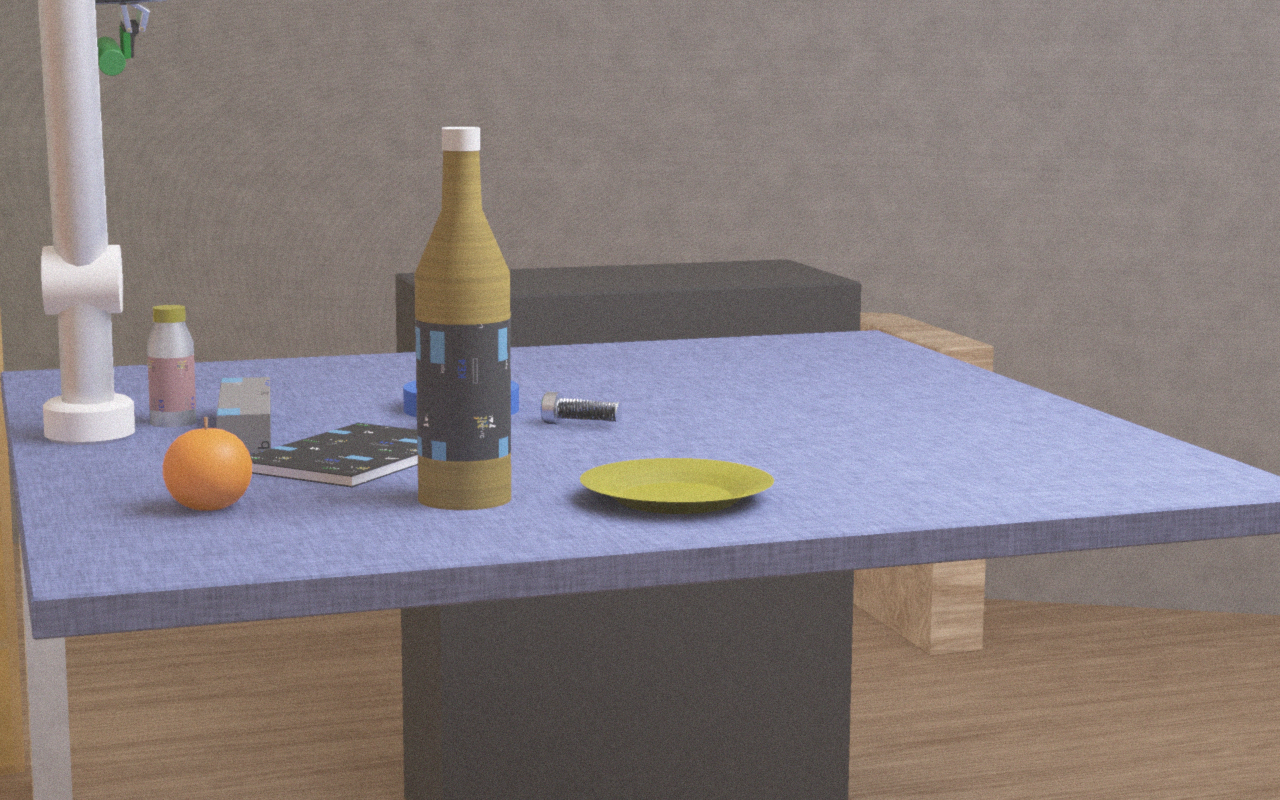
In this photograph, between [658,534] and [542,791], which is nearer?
[658,534]

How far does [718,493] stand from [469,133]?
14.00 inches

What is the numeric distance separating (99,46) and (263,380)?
58.6 centimetres

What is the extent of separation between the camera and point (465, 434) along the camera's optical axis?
165.6 centimetres

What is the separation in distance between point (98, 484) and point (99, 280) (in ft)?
0.739

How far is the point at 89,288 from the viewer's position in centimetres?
188.3

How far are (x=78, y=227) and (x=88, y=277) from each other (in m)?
0.046

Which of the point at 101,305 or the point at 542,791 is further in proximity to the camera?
the point at 542,791

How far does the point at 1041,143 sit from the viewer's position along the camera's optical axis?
14.940ft

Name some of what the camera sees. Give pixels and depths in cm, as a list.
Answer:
- cylinder (110,56): 237.1 cm
- book (341,455): 181.8 cm

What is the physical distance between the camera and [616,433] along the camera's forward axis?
196.5cm

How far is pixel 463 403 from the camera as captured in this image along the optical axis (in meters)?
1.651

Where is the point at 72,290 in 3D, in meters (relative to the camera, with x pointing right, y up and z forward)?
(-0.511, 0.099, 1.880)

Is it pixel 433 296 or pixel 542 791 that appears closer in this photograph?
pixel 433 296

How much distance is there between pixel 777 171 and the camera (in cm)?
467.2

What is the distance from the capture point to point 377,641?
442.4 centimetres

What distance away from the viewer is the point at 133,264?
16.405ft

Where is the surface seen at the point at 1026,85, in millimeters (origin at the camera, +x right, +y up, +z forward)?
(840, 683, 4537)
